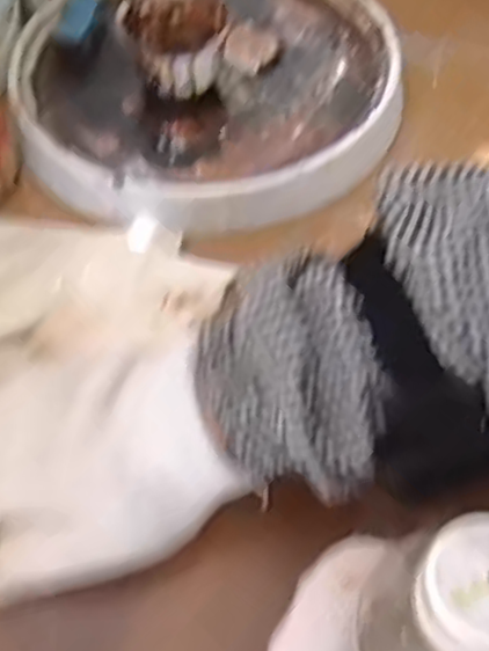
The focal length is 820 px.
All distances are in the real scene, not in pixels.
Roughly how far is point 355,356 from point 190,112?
0.388m

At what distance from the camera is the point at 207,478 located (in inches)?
12.70

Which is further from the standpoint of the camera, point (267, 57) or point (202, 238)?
point (267, 57)

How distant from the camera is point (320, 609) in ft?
0.837

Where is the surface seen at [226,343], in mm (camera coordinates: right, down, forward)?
(-7, 7, 322)

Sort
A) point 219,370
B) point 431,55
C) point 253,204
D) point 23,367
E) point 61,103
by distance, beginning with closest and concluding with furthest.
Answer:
1. point 219,370
2. point 23,367
3. point 253,204
4. point 61,103
5. point 431,55

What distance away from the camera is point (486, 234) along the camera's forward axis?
0.278 m

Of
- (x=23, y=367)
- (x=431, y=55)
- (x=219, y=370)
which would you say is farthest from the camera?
(x=431, y=55)

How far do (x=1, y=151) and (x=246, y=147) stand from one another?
0.172m

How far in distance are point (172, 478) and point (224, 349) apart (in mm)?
55

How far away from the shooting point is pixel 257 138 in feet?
1.951

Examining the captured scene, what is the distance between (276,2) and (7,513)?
1.702 feet

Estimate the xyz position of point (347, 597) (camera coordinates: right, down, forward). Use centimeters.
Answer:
(3.2, 8.4, 25.5)

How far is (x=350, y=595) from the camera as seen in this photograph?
0.255m

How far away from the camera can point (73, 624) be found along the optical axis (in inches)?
13.31

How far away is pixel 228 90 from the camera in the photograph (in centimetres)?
63.6

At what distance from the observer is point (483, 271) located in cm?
27.7

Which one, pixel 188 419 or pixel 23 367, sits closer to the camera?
pixel 188 419

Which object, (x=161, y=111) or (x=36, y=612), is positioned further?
(x=161, y=111)

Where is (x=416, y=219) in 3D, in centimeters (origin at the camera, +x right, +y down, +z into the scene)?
(6.0, -3.7, 28.7)

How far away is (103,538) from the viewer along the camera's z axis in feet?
1.058

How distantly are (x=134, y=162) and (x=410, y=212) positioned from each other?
1.116ft

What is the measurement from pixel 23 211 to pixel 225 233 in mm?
153
